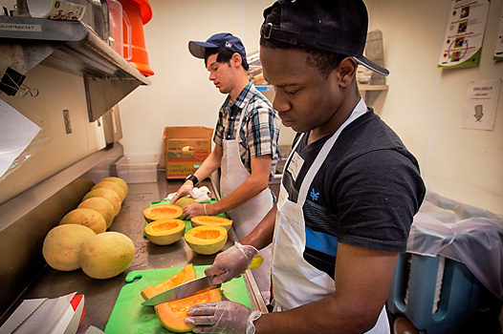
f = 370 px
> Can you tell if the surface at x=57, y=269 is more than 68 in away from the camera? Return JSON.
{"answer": false}
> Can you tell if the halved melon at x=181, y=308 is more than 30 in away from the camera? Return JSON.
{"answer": true}
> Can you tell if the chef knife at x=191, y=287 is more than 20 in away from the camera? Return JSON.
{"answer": true}
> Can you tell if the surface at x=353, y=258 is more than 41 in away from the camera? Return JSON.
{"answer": false}
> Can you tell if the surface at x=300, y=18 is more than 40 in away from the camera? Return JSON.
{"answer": false}
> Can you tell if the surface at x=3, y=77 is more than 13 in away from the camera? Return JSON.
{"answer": true}
